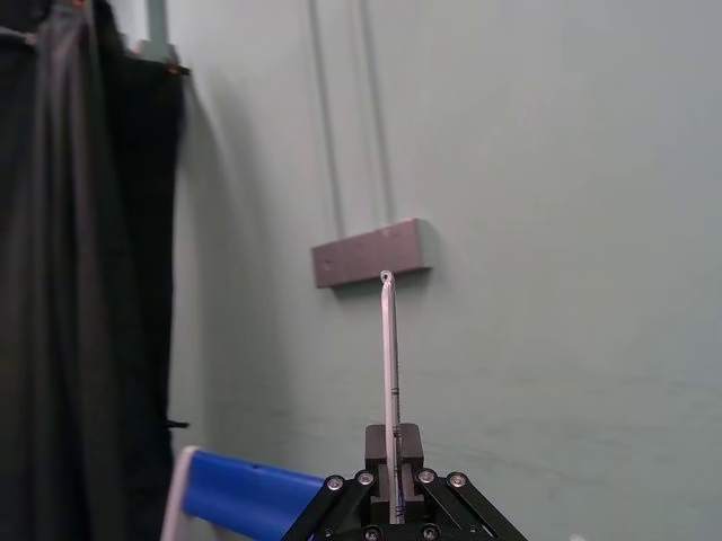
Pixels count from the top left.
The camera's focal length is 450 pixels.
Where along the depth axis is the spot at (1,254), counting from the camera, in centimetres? 101.0 centimetres
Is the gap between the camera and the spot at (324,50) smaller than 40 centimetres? Nope
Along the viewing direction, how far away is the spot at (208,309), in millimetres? 1254 millimetres
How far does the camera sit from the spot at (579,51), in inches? 24.3 inches
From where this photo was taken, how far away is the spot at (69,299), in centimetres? 91.3 centimetres
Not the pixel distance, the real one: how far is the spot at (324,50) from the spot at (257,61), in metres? 0.237 metres
